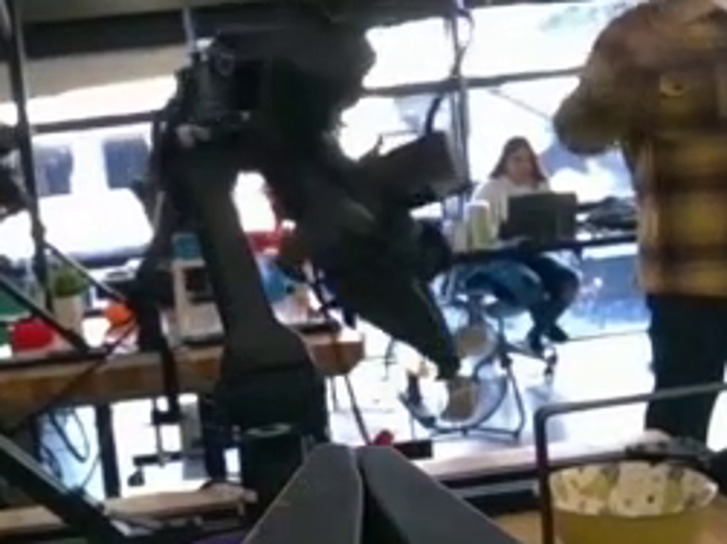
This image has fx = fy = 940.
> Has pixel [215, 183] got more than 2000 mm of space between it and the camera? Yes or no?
No
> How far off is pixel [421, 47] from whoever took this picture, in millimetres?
4631
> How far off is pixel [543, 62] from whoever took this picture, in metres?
4.682
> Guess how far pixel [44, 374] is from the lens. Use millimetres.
1785
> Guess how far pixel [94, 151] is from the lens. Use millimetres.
4240
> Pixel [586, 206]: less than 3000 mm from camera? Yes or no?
No
